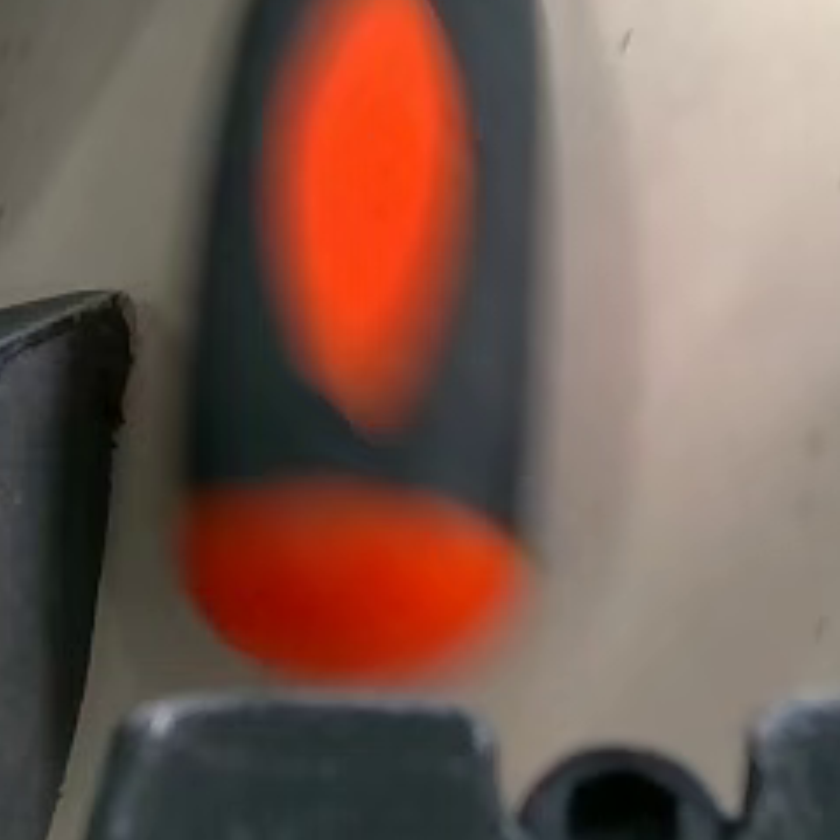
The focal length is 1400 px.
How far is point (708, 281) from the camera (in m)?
0.111
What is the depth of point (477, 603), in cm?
9.5
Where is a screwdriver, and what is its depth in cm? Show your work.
Position in the image: (365, 281)
Edge pixels: (236, 67), (537, 79)
Size in the image = sqrt((537 - 236)**2 + (79 - 67)**2) = 301 px
Physical size ~ 2.2 cm
Distance = focal length * physical size / size in the image = 1400 * 2.2 / 301 = 10.2 cm
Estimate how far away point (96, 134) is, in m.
0.115
